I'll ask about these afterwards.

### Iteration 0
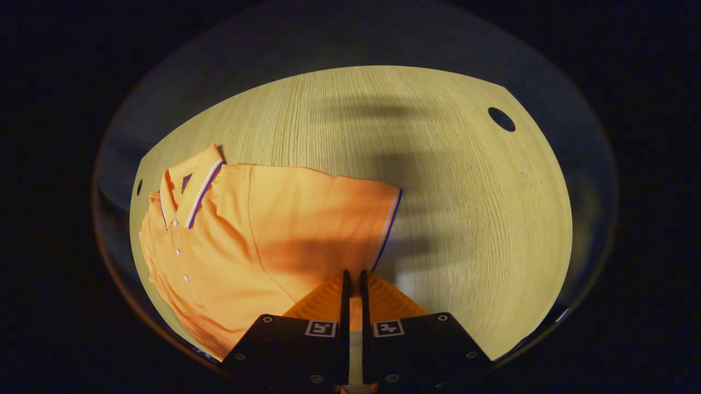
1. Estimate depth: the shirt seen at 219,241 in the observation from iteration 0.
~5.7 inches

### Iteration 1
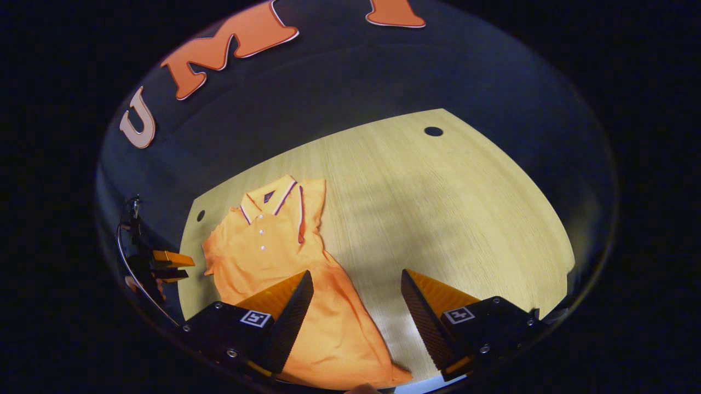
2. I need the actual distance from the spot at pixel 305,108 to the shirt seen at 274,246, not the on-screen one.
~15.9 inches
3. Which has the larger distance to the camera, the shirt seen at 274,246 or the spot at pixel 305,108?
the spot at pixel 305,108
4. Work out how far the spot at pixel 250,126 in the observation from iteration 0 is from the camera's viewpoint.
~7.4 inches

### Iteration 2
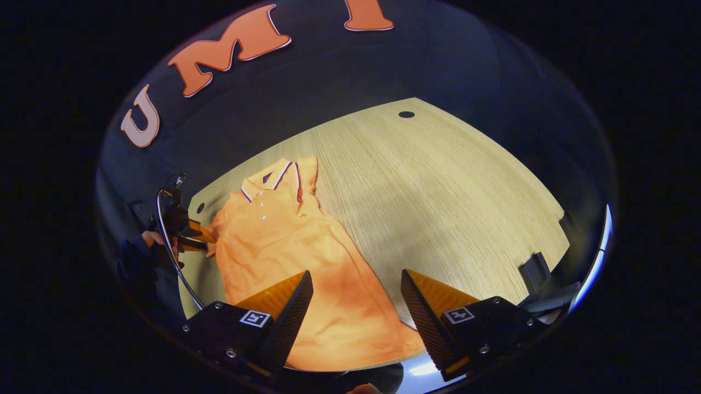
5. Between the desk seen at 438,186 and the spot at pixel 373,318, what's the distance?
~11.0 inches
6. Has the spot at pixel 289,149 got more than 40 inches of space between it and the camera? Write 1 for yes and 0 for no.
0
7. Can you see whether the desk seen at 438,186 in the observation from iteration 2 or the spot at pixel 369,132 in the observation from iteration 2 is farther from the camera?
the spot at pixel 369,132 in the observation from iteration 2
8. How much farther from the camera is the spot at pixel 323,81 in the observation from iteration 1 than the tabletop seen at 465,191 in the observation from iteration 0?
7.6 inches
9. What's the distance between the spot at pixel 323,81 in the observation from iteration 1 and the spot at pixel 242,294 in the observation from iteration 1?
~23.0 inches
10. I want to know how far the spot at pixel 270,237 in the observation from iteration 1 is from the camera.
~13.0 inches
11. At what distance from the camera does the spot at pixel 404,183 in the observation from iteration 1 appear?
~13.3 inches
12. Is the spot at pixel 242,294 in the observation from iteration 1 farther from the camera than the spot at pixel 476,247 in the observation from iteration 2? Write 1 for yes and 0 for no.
1
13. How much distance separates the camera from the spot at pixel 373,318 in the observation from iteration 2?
~7.8 inches
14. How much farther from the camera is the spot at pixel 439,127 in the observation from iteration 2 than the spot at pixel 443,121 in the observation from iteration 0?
9.4 inches
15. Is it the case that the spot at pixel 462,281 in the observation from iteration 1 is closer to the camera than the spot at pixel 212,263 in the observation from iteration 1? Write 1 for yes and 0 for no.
1
